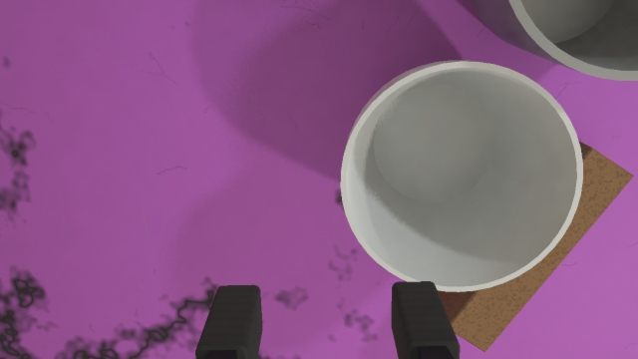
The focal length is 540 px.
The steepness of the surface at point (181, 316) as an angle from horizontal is 0°.
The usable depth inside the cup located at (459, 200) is 8.2 cm.
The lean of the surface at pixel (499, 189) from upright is 16°.
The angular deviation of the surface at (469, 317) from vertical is 90°.
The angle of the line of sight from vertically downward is 15°.
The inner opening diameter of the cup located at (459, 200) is 9.1 cm.
